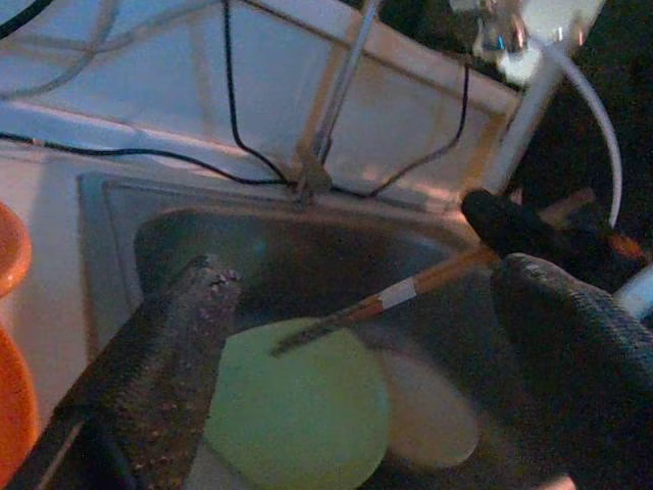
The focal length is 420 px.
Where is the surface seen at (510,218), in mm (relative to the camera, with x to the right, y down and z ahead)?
(97, -15, 216)

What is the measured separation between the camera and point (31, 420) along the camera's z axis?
154mm

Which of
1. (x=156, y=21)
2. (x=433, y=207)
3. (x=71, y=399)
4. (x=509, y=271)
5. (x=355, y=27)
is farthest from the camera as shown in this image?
(x=433, y=207)

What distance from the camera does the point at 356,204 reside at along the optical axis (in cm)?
60.9

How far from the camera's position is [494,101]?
2.157 ft

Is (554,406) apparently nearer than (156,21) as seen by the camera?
Yes

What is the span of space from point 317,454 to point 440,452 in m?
0.162

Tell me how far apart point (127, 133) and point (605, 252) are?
44.8 centimetres

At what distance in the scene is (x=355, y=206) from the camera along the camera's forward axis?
0.603 m

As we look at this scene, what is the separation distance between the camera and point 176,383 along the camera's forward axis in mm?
65

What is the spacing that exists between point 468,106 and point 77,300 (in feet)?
1.986

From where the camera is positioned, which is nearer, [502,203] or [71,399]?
[71,399]

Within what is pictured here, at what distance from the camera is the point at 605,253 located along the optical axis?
0.616 feet

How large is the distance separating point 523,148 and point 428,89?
17.0 centimetres

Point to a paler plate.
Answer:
[434, 408]

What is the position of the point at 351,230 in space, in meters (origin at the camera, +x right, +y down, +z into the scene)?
(0.032, -0.022, 0.547)

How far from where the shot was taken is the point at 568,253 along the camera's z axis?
200 mm

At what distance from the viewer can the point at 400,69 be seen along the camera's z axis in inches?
22.32
